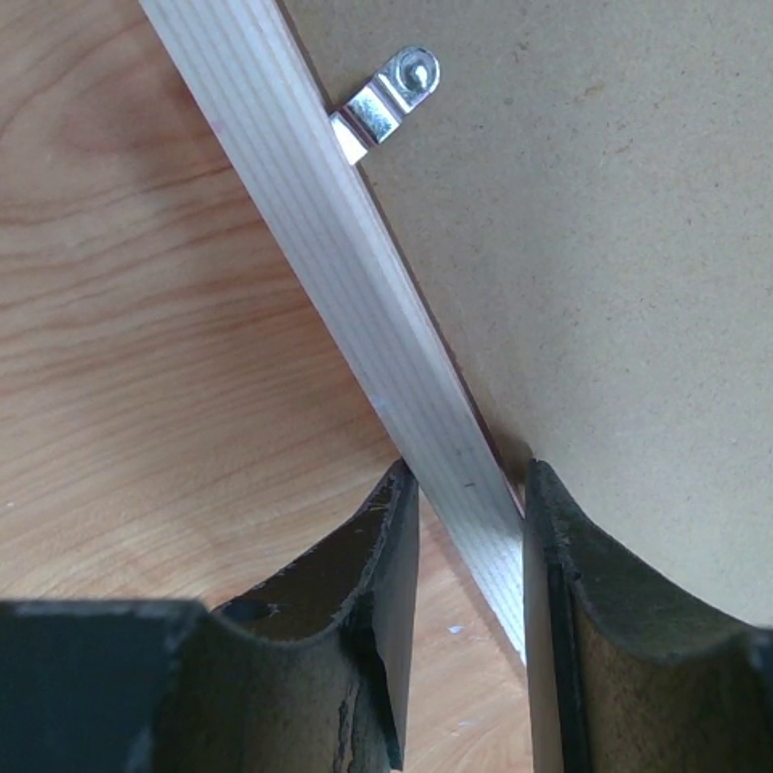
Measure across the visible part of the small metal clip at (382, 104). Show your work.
True span ≈ 2.1 cm
Edges: (340, 144), (434, 56)
Span in pixels = sqrt((434 - 340)^2 + (144 - 56)^2) = 129 px
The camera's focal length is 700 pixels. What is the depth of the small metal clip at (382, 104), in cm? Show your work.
Depth = focal length * true span / span in pixels = 700 * 2.1 / 129 = 11.4 cm
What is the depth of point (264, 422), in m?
0.141
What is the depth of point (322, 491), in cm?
15.3
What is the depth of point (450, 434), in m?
0.134
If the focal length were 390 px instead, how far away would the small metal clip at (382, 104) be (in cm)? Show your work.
Depth = focal length * true span / span in pixels = 390 * 2.1 / 129 = 6.3 cm
